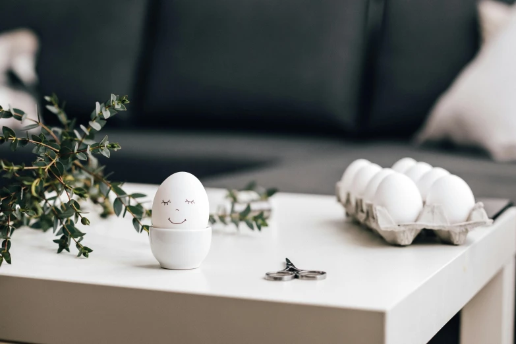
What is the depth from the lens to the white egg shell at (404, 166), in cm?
123.1
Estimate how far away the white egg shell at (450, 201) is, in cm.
108.4
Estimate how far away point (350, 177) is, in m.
1.25
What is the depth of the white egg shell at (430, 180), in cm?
113.7
